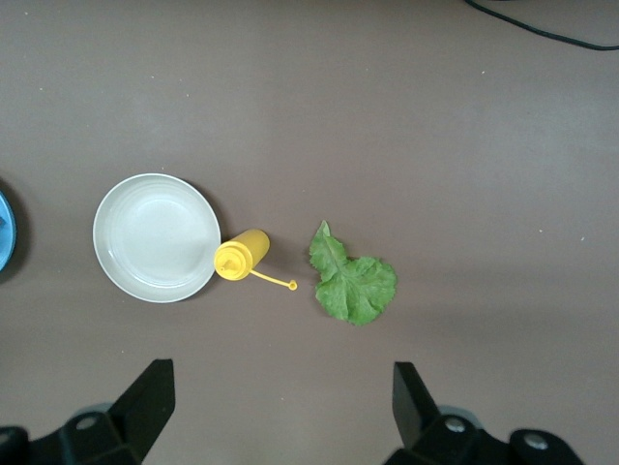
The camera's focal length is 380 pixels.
Estimate how far from the lens the surface at [85, 85] is. Tell me briefly.

Approximately 56.0 centimeters.

Is the surface at [415, 421] or is the surface at [40, 142] the farther one from the camera? Tell me briefly.

The more distant is the surface at [40, 142].

I'd like to know the distance between the surface at [540, 382] and the surface at [85, 85]. Tell me briefly.

Estimated: 84.8 centimeters.

Please report the distance between the lens and the surface at [49, 150]. Tell me briefly.

Somewhere near 57.7 centimeters.

What depth would a depth sensor at the camera report for the surface at [540, 382]? Tell me briefly.

59.8 centimeters, roughly.

Tell me the distance from the camera to the surface at [390, 242]. Tell me briefly.

Close to 57.6 centimeters.

